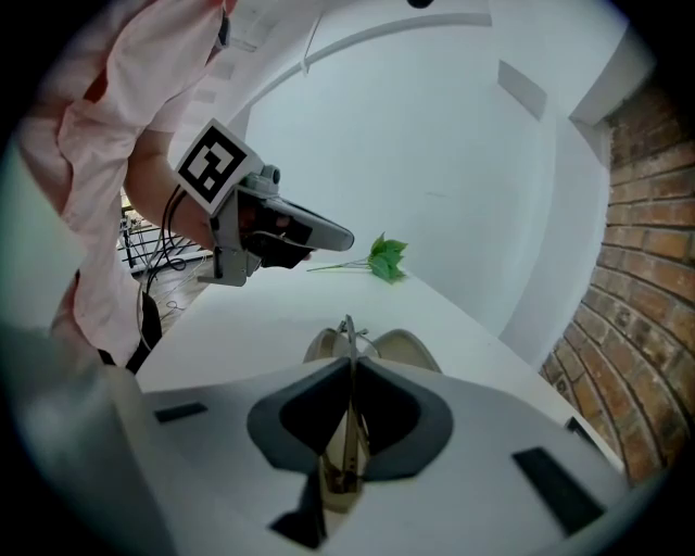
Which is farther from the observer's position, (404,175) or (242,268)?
(404,175)

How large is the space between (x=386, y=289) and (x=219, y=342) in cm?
37.6

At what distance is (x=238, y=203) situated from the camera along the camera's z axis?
119 millimetres

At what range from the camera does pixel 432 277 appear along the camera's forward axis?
25.72 inches

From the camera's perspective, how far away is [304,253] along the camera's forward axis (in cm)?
20.0

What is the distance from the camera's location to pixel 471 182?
1.593 feet

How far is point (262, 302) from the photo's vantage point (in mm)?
299

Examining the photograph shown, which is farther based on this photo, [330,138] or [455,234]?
[330,138]

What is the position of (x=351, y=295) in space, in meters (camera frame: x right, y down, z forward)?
(0.000, 0.050, 0.375)

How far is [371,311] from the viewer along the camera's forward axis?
32.6 centimetres

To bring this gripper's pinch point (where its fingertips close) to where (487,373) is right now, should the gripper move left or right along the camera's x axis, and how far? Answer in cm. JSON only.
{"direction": "right", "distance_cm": 21.7}

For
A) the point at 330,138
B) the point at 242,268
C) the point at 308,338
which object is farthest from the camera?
the point at 330,138

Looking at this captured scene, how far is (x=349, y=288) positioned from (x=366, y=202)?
53.4cm

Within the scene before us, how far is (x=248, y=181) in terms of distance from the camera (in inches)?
4.81

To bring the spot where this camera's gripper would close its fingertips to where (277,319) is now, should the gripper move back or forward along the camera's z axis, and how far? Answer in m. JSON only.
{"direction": "forward", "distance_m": 0.155}

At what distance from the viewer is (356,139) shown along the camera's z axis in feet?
2.322

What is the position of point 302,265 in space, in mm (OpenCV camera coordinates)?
(-158, -28, 515)

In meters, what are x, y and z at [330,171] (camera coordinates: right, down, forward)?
(-0.119, -0.594, 0.845)

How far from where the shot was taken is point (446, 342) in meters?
0.253

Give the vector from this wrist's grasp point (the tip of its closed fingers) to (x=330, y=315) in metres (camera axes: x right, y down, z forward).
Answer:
(-0.031, 0.024, 0.190)

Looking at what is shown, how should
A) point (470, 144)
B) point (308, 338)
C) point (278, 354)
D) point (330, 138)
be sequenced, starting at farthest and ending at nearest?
point (330, 138), point (470, 144), point (308, 338), point (278, 354)

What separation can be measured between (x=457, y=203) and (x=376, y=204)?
359mm

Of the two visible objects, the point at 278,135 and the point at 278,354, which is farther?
the point at 278,135

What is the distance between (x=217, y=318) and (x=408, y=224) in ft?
2.341

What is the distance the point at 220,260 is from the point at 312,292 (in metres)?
0.225

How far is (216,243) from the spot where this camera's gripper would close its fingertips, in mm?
151

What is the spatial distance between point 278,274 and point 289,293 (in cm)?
11.4
